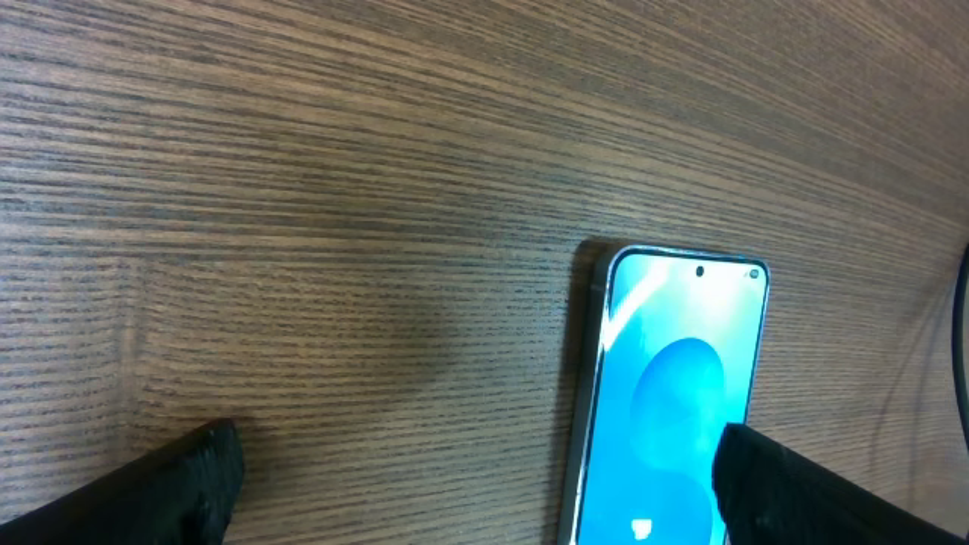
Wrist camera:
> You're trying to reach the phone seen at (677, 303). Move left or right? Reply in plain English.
To bring the tool in line with the phone seen at (677, 303), nudge it right.
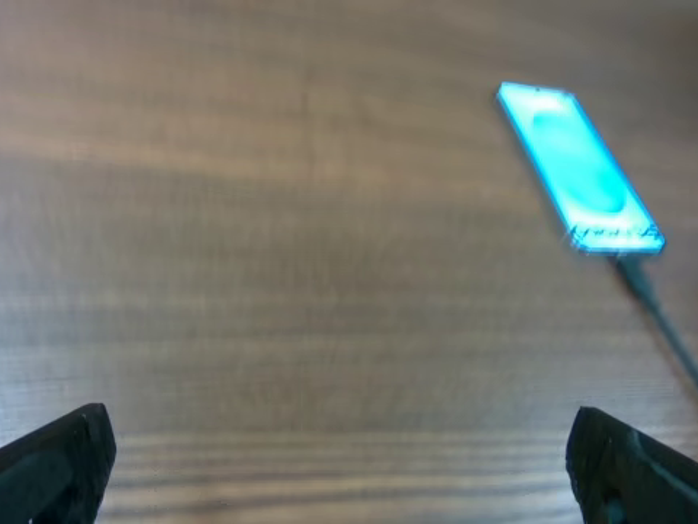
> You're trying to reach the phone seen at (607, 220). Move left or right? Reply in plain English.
To bring the tool in line with the phone seen at (607, 220), nudge it right.
